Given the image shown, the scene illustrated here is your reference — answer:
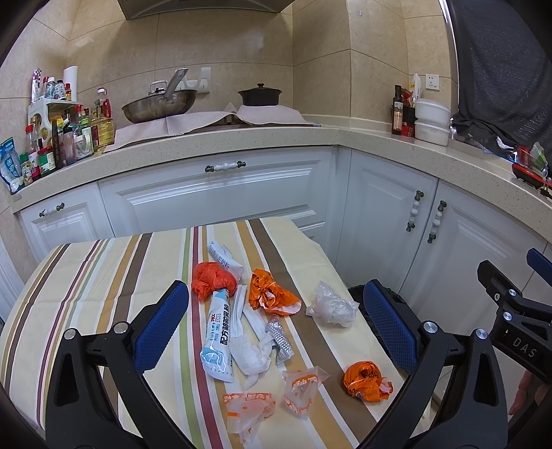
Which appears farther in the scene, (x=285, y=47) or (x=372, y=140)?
(x=285, y=47)

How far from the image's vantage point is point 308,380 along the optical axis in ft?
0.51

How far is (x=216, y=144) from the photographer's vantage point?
1.752 ft

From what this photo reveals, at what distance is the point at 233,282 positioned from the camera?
30.4cm

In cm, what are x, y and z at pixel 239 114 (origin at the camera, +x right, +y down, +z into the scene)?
(-13.7, -39.8, 70.0)

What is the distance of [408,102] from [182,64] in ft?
3.67

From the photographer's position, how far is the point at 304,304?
302mm

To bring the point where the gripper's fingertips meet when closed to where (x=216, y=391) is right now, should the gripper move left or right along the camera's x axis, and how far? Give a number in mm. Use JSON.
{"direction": "left", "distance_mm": 69}

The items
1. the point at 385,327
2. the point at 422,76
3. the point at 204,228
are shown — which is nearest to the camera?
the point at 385,327

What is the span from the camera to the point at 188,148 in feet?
1.66

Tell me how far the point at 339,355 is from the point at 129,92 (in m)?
1.27

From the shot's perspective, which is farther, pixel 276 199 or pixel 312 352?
pixel 276 199

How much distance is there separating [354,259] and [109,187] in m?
0.88

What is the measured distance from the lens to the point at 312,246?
17.31 inches

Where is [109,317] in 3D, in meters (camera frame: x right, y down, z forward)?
(-0.277, 0.156, 0.244)

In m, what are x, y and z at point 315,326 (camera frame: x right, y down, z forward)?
(0.052, 0.142, 0.265)

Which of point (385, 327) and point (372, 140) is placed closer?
point (385, 327)

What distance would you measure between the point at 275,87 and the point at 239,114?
1.717 ft

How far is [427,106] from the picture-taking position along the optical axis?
2.049ft

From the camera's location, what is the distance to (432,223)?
17.72 inches

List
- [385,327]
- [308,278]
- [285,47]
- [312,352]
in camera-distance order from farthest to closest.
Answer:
[285,47]
[308,278]
[312,352]
[385,327]

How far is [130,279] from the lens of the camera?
33.2cm

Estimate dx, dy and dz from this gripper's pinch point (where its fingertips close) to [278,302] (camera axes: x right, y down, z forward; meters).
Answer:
(0.002, 0.073, 0.146)

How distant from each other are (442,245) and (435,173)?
0.620 feet

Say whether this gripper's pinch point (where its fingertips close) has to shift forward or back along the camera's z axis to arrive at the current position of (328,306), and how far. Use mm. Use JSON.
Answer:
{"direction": "forward", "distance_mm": 118}

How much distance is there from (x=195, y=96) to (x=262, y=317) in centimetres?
80.8

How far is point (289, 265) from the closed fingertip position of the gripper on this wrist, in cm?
25.6
